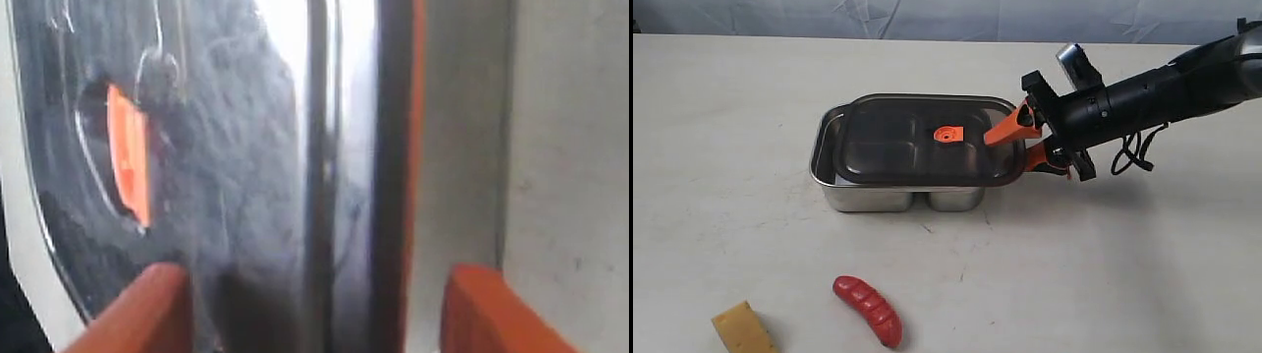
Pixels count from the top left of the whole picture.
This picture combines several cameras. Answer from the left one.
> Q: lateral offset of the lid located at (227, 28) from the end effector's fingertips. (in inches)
0.6 to the left
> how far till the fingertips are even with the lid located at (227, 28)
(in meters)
0.011
